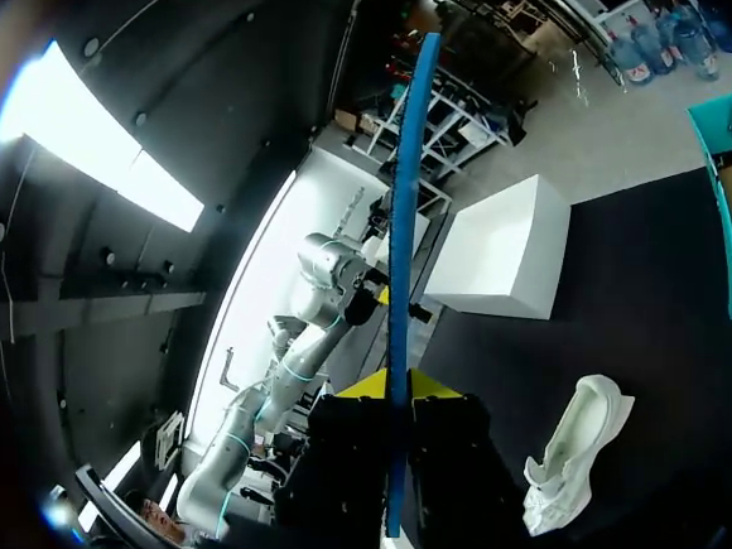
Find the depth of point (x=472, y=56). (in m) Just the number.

3.543

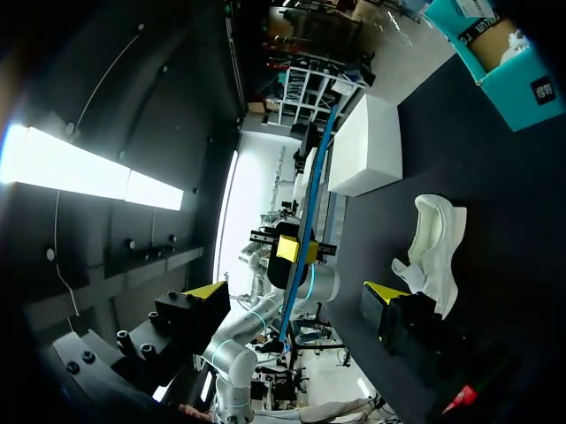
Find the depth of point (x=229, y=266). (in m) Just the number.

4.724

